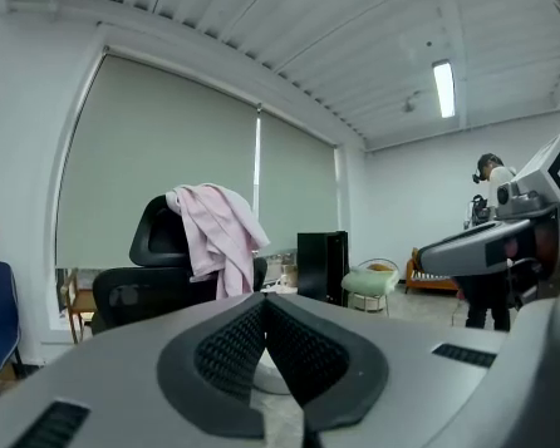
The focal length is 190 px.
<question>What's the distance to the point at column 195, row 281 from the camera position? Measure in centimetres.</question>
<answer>43.1</answer>
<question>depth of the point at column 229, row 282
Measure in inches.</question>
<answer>15.8</answer>
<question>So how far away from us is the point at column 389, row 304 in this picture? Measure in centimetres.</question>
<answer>218.7</answer>
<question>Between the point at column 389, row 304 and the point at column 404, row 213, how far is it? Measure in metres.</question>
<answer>1.860</answer>
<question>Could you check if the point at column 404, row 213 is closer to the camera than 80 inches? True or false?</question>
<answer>false</answer>
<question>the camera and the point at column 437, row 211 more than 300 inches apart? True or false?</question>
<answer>false</answer>
